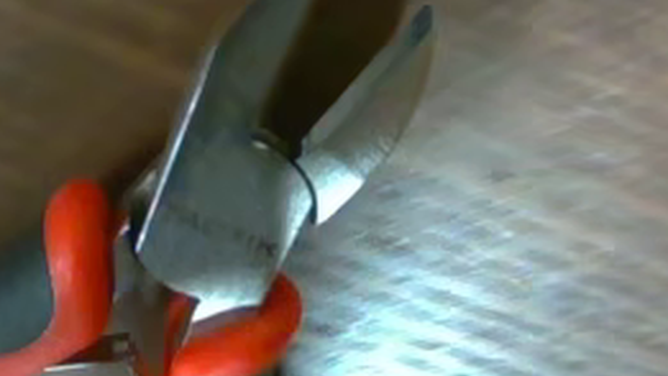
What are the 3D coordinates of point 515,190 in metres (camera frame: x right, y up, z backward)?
(0.016, 0.000, -0.080)

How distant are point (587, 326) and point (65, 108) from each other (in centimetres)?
5.6

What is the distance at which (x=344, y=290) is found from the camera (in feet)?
0.273

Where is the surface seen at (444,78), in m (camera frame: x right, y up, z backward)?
(0.009, 0.009, -0.074)

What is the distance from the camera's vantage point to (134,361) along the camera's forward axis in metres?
0.081

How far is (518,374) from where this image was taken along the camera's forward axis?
0.091 metres

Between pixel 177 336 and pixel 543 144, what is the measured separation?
0.124 feet

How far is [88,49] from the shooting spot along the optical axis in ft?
0.227

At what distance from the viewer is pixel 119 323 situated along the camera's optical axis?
7.9cm

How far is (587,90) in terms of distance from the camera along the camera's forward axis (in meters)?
0.077

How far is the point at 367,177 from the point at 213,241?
0.60 inches

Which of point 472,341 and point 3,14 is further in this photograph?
point 472,341

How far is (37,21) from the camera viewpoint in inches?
2.66

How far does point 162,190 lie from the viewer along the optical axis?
0.072m

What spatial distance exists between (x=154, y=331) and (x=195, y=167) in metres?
0.019

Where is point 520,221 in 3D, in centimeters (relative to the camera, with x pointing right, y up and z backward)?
(1.7, -0.3, -8.2)

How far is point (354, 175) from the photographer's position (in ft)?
0.247
